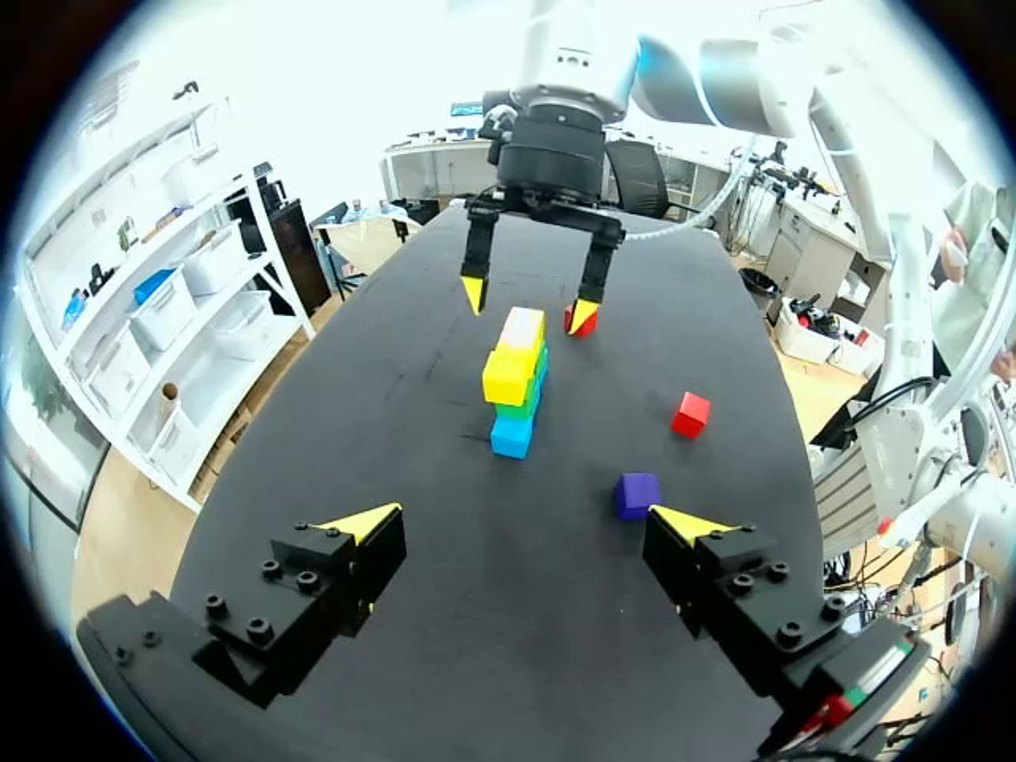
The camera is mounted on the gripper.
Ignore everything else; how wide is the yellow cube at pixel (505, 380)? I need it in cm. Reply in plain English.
The estimated width of the yellow cube at pixel (505, 380) is 3.3 centimetres.
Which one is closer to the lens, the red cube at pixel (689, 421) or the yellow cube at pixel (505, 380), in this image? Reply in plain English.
The nearer to the camera, of the red cube at pixel (689, 421) and the yellow cube at pixel (505, 380), is the yellow cube.
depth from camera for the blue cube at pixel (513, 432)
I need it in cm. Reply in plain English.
From the lens, the blue cube at pixel (513, 432) is about 28.5 centimetres away.
